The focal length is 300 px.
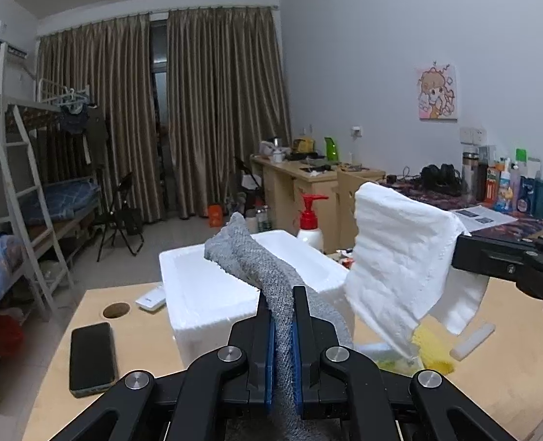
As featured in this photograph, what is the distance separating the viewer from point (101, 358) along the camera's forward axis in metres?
0.36

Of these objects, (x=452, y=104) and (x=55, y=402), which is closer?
(x=55, y=402)

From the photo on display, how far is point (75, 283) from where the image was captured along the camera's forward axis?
211.5 cm

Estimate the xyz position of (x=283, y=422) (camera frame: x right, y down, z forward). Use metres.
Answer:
(0.004, 0.067, 0.083)

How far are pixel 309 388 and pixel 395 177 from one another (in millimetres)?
1627

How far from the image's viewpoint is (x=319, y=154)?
2.96m

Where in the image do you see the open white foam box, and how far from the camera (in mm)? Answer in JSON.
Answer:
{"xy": [206, 297], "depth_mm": 258}

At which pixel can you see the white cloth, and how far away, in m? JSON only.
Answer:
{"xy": [401, 263], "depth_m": 0.182}

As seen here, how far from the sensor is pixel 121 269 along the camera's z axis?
7.791ft

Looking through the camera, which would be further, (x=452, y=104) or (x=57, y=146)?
(x=57, y=146)

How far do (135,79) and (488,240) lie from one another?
12.881 ft

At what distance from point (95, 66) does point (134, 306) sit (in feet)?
12.27

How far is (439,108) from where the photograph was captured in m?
1.35

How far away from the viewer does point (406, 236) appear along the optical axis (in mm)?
180

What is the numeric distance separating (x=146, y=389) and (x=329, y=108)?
2841 mm

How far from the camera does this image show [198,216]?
379.9 centimetres

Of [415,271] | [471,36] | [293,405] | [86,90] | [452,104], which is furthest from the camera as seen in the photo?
[86,90]

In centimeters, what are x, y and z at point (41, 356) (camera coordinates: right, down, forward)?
(-134.9, 79.2, 122.5)

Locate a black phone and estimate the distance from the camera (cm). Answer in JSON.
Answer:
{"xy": [92, 358], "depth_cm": 35.9}

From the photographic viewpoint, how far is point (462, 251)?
13.9 cm

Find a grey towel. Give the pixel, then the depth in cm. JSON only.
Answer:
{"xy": [260, 263], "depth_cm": 12.5}
